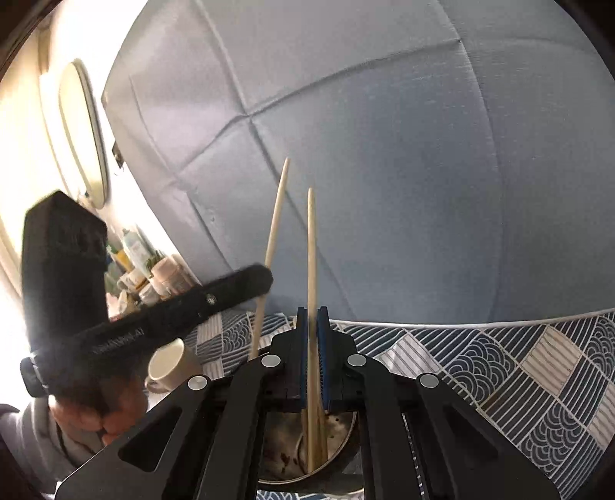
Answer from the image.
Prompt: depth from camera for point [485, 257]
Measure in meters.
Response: 0.185 meters

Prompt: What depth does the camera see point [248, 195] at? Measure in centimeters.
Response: 27.5 centimeters

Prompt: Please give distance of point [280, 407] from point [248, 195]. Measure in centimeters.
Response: 25.2 centimeters

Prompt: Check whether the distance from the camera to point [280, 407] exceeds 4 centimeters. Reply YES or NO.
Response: YES

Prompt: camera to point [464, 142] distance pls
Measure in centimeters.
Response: 13.7 centimeters

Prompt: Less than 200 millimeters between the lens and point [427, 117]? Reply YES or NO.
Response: YES

